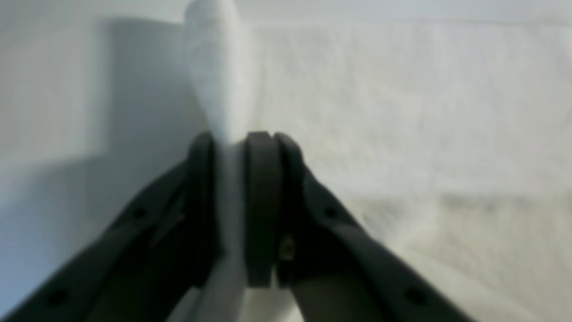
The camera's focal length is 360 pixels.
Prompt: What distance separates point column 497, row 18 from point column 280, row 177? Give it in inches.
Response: They're about 6.3 in apart.

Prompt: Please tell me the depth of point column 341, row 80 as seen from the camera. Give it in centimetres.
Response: I'd estimate 15.2 cm.

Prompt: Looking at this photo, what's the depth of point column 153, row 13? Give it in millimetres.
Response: Depth: 123 mm.

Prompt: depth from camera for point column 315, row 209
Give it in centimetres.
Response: 8.8 cm.

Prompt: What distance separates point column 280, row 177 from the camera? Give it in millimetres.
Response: I'd estimate 96 mm.

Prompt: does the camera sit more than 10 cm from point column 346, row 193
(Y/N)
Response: Y

